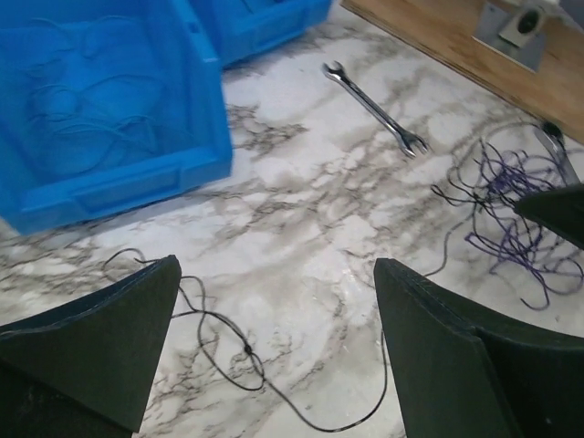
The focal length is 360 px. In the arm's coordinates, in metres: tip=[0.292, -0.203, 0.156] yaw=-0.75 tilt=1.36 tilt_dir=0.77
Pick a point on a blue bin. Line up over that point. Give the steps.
Blue bin: pixel (114, 118)
Spot straight below the gripper: (245, 331)
Error right in the image ≈ -0.128 m
Error up in the image ≈ 0.174 m
Image right, in the arm's axes = (cos(yaw), sin(yaw)) = (cos(-0.75), sin(-0.75)) = (0.732, -0.682)
Image up, in the arm's axes = (-sin(yaw), cos(yaw)) = (0.682, 0.732)
Move = error right × image right + error up × image up = -0.128 × (0.732, -0.682) + 0.174 × (0.682, 0.732) = (0.025, 0.215) m
Goal = tip + move = (0.292, -0.203) + (0.025, 0.215) = (0.317, 0.012) m
Length of the move = √(0.025² + 0.215²) = 0.216 m
Lined up before the move (within 0.02 m)? 0.216 ≥ 0.02, so no
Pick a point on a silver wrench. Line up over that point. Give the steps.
Silver wrench: pixel (406, 139)
Spot straight below the gripper: (245, 331)
Error right in the image ≈ 0.159 m
Error up in the image ≈ 0.205 m
Image right, in the arm's axes = (cos(yaw), sin(yaw)) = (cos(-0.75), sin(-0.75)) = (0.732, -0.682)
Image up, in the arm's axes = (-sin(yaw), cos(yaw)) = (0.682, 0.732)
Move = error right × image right + error up × image up = 0.159 × (0.732, -0.682) + 0.205 × (0.682, 0.732) = (0.256, 0.042) m
Goal = tip + move = (0.292, -0.203) + (0.256, 0.042) = (0.548, -0.161) m
Length of the move = √(0.256² + 0.042²) = 0.259 m
Lined up before the move (within 0.02 m)? 0.259 ≥ 0.02, so no
